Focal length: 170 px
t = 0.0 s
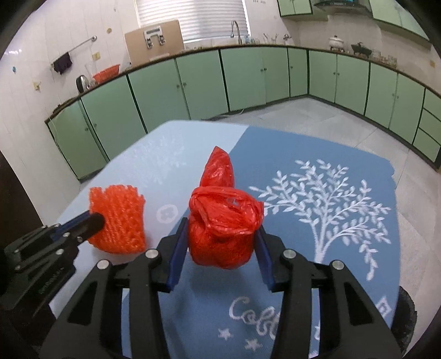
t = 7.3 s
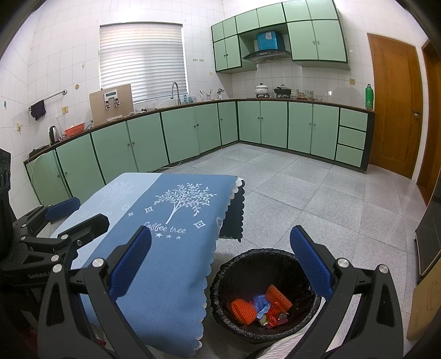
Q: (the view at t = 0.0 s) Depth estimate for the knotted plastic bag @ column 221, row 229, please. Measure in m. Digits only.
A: 0.09
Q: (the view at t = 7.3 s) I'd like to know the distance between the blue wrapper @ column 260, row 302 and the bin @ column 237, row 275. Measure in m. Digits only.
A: 0.17
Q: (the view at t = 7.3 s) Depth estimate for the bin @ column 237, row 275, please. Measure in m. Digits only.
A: 0.54
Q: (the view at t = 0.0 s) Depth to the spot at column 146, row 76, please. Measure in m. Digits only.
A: 1.12
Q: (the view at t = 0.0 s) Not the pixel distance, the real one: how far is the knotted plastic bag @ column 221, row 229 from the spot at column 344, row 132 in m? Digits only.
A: 1.68
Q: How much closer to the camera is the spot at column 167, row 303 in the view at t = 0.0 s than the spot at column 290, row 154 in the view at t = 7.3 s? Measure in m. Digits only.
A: 2.08
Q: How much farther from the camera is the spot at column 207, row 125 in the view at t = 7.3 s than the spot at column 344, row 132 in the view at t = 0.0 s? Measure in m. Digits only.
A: 1.11
